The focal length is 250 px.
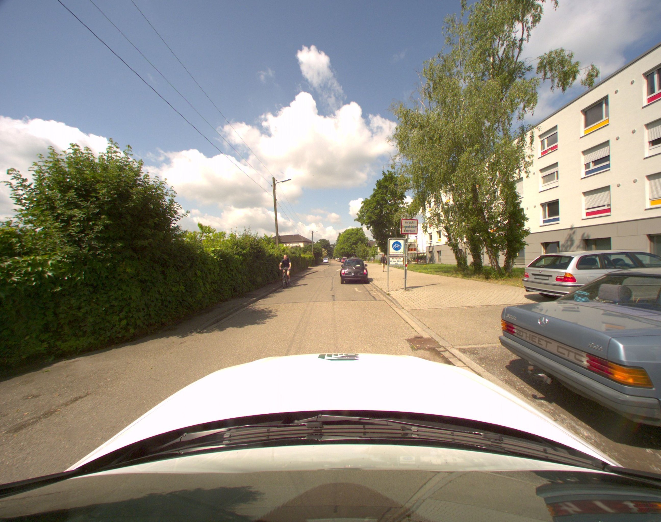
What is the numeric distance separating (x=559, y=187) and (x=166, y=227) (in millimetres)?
25203

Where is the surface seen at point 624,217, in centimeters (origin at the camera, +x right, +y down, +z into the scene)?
(1724, -247, 1471)

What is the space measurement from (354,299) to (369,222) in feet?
100.0

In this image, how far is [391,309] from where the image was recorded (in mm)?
7115

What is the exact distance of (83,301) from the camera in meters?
4.28

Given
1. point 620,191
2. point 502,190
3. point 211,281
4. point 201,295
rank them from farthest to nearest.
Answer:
point 620,191 > point 502,190 > point 211,281 > point 201,295

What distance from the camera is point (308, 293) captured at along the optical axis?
10.8 metres

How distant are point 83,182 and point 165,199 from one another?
1.27 metres

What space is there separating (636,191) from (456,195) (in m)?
12.4

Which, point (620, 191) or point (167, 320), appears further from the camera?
point (620, 191)

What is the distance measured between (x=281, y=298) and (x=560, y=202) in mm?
21991

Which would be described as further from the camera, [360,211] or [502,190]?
[360,211]

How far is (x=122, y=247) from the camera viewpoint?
4650 mm

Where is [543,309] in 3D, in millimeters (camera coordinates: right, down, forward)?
(2171, 518, 2581)

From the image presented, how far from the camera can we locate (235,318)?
6.49 m

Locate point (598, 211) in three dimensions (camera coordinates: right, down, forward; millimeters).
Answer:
(17435, -3110, 16375)

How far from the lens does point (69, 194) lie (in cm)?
423

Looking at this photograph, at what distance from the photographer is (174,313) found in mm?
6194

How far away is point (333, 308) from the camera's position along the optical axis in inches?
290

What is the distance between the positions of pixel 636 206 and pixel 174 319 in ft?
75.9

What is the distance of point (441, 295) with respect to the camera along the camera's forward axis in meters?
8.39

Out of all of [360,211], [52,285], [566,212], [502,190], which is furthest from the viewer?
[360,211]

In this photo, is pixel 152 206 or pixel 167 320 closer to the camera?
pixel 152 206
